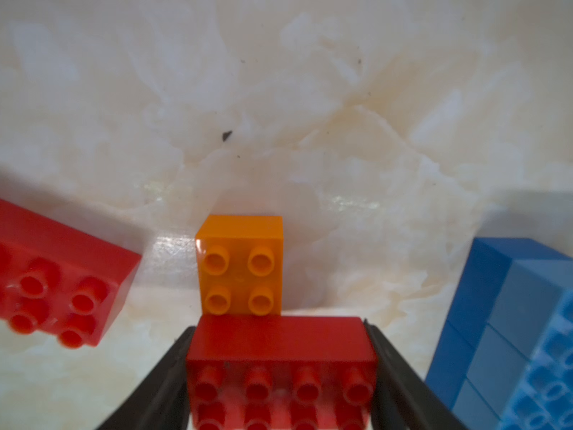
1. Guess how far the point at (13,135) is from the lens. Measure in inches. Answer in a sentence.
Along the camera's viewing axis, the point at (13,135) is 3.2 in out.
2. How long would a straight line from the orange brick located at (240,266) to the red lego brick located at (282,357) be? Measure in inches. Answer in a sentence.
Taking depth into account, the orange brick located at (240,266) and the red lego brick located at (282,357) are 1.2 in apart.
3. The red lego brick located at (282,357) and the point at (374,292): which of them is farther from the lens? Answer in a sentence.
Ranking the red lego brick located at (282,357) and the point at (374,292) by depth, the farther comes out as the point at (374,292).
